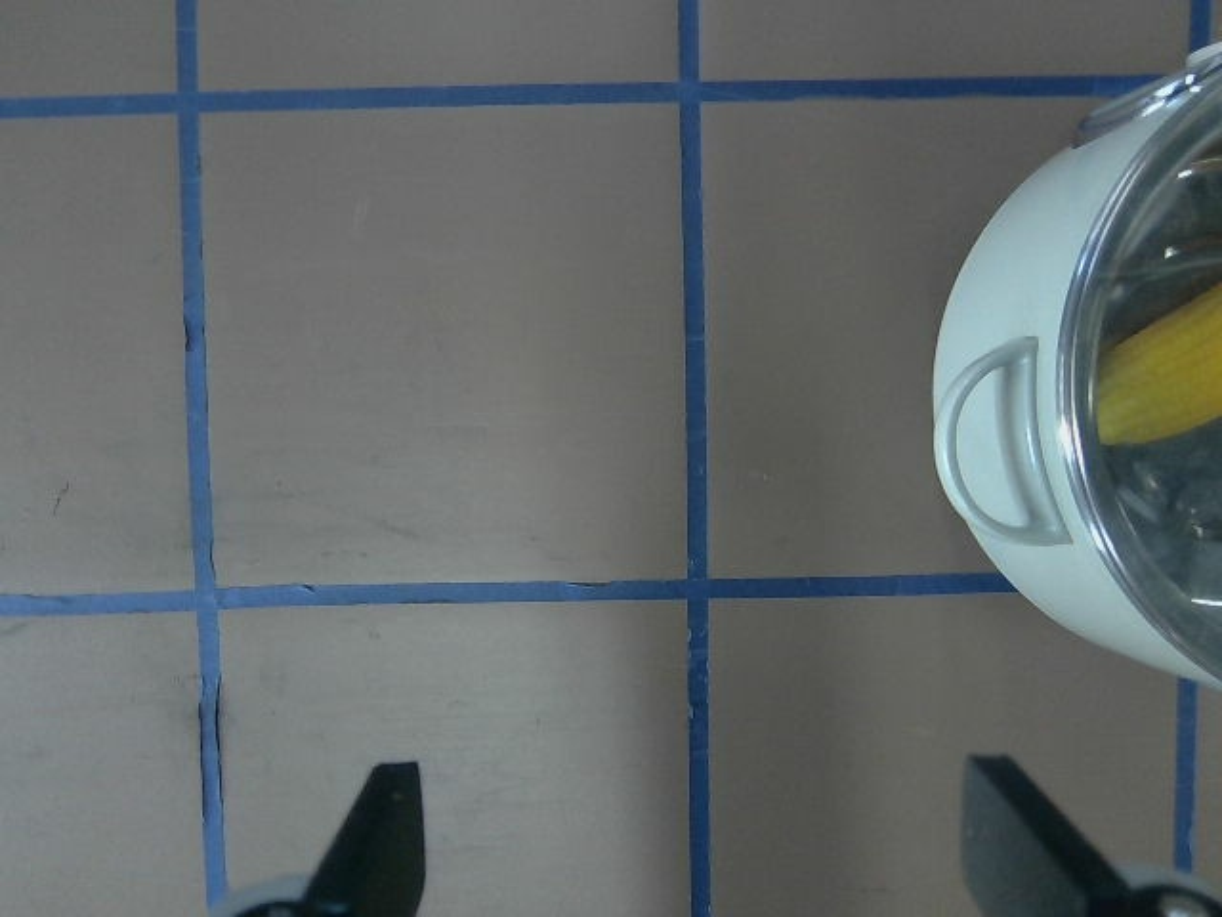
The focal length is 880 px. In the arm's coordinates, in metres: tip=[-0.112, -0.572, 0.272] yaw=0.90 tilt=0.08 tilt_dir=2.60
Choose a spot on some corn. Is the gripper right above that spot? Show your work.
Corn: pixel (1159, 377)
Where the gripper would land: (648, 563)
Offset right in the image ≈ 0.197 m
Offset up in the image ≈ 0.083 m
Image right, in the arm's axes = (cos(yaw), sin(yaw)) = (cos(0.90), sin(0.90)) = (0.622, 0.783)
Image up, in the arm's axes = (-sin(yaw), cos(yaw)) = (-0.783, 0.622)
Move = offset right × image right + offset up × image up = 0.197 × (0.622, 0.783) + 0.083 × (-0.783, 0.622) = (0.058, 0.206) m
Target = tip + move = (-0.112, -0.572) + (0.058, 0.206) = (-0.054, -0.366) m
Distance to move = √(0.058² + 0.206²) = 0.214 m
Lined up (within 0.02 m)? 0.214 ≥ 0.02, so no
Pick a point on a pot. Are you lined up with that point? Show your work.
Pot: pixel (1075, 400)
Where the gripper would land: (648, 563)
Offset right in the image ≈ 0.138 m
Offset up in the image ≈ 0.072 m
Image right, in the arm's axes = (cos(yaw), sin(yaw)) = (cos(0.90), sin(0.90)) = (0.622, 0.783)
Image up, in the arm's axes = (-sin(yaw), cos(yaw)) = (-0.783, 0.622)
Move = offset right × image right + offset up × image up = 0.138 × (0.622, 0.783) + 0.072 × (-0.783, 0.622) = (0.029, 0.153) m
Target = tip + move = (-0.112, -0.572) + (0.029, 0.153) = (-0.083, -0.419) m
Distance to move = √(0.029² + 0.153²) = 0.156 m
Lined up (within 0.02 m)? 0.156 ≥ 0.02, so no
